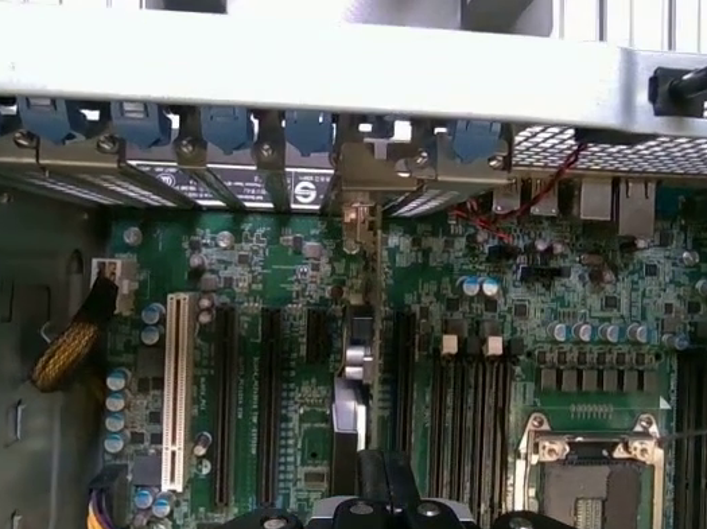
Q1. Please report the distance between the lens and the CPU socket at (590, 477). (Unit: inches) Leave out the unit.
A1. 10.2

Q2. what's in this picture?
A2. it's a view inside an open computer case, with a green motherboard, rows of slots and a metal back panel.

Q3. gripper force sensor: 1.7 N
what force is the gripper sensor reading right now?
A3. the gripper force sensor reads 1.7 N.

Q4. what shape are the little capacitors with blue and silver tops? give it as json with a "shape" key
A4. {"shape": "cylindrical"}

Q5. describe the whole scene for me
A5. the inside of a desktop computer or server is seen from above, with a green circuit board covered in slots, capacitors and connectors. a metal case edge with blue clips runs across the top, and a cable in a braided sleeve sits on the left. part of a dark gripper shows at the bottom, near a card standing upright in the middle.

